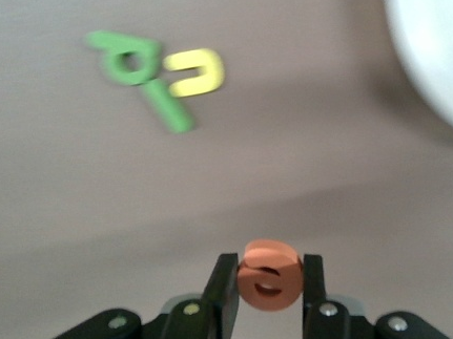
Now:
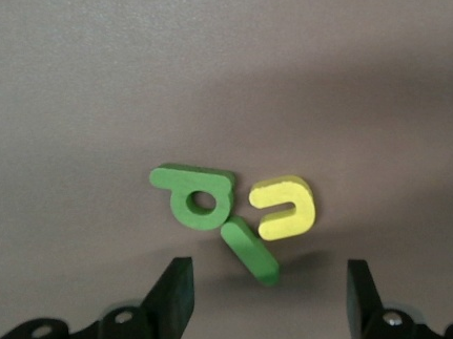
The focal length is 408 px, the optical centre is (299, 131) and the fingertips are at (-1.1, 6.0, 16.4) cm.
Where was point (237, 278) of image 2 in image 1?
[152, 129]
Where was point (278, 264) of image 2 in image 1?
[186, 119]
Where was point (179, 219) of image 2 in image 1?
[111, 74]
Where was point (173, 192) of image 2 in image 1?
[108, 51]
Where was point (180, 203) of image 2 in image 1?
[112, 60]
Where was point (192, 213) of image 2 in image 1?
[121, 70]
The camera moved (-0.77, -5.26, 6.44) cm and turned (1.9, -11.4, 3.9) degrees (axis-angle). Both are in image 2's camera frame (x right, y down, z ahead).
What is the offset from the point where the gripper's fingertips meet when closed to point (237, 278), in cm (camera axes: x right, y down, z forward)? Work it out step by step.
Match in image 1: (152, 129)
Lens distortion: small
With the camera's turn undone = (152, 129) rotated by (-1.9, 11.4, -3.9) degrees = (239, 149)
Parallax in y = 149 - 278 = -129 px
Pixels from centre = 149 - 131 = 18 px
Depth = (focal length · move down - pixels from centre · move ahead) / parallax = (408 · (-5.26) - 18 · 6.44) / (-129) = (-2146.08 - 115.92) / (-129) = -2262 / (-129) = 17.5 cm
Right of the camera = (x - centre x) · depth / focal length = (237 - 299) · 17.5 / 408 = -2.7 cm
Down from the camera = (y - centre y) · depth / focal length = (278 - 131) · 17.5 / 408 = 6.3 cm
Offset = (right, down, depth) - fingertips = (-2.7, 6.3, 17.5) - (-1.1, 6.0, 16.4) = (-1.6, 0.3, 1.1) cm
Between the fingers? maybe
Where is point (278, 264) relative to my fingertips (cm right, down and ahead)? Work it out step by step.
Match in image 1: (186, 119)
Lens distortion: small
With the camera's turn undone = (186, 119) rotated by (-1.9, 11.4, -3.9) degrees = (270, 137)
Parallax in y = 137 - 264 = -127 px
Pixels from centre = 137 - 131 = 6 px
Depth = (focal length · move down - pixels from centre · move ahead) / parallax = (408 · (-5.26) - 6 · 6.44) / (-127) = (-2146.08 - 38.64) / (-127) = -2184.72 / (-127) = 17.2 cm
Right of the camera = (x - centre x) · depth / focal length = (278 - 299) · 17.2 / 408 = -0.9 cm
Down from the camera = (y - centre y) · depth / focal length = (264 - 131) · 17.2 / 408 = 5.6 cm
Offset = (right, down, depth) - fingertips = (-0.9, 5.6, 17.2) - (-1.1, 6.0, 16.4) = (0.2, -0.4, 0.8) cm
Between the fingers? maybe
